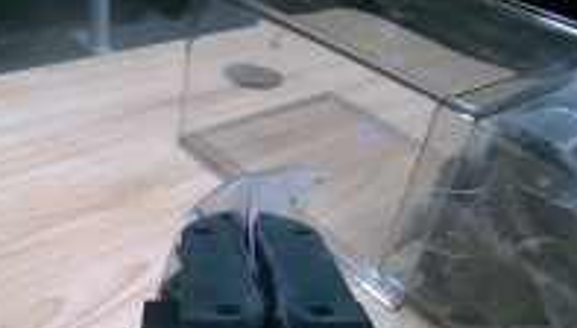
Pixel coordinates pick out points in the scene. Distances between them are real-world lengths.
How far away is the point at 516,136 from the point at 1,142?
0.29 m

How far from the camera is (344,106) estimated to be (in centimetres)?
31.3

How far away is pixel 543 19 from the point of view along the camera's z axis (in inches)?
15.43

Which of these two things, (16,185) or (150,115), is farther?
(150,115)

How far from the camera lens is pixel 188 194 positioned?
0.37m

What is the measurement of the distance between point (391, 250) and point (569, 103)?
0.10 m

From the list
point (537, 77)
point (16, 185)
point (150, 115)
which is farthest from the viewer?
point (150, 115)

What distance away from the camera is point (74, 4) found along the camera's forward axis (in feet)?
6.84

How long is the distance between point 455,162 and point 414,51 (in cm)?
19.6

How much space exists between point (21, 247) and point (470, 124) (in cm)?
21.7

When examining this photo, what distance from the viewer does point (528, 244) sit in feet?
0.91

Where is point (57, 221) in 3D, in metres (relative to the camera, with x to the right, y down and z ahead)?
(-0.125, 0.030, 0.328)

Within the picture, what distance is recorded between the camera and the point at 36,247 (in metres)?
0.31

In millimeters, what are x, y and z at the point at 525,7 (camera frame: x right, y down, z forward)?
(131, -87, 398)

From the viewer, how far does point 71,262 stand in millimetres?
304

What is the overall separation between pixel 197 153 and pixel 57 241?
4.65 inches

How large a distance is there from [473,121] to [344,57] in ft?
0.23

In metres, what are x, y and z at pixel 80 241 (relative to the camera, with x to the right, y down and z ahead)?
(-0.109, 0.040, 0.318)

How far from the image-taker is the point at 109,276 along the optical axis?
30.2 centimetres

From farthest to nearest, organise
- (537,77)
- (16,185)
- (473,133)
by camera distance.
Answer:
(16,185)
(537,77)
(473,133)

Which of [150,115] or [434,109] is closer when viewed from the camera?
[434,109]

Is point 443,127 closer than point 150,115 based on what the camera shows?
Yes

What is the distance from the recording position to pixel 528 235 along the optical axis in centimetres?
27.7
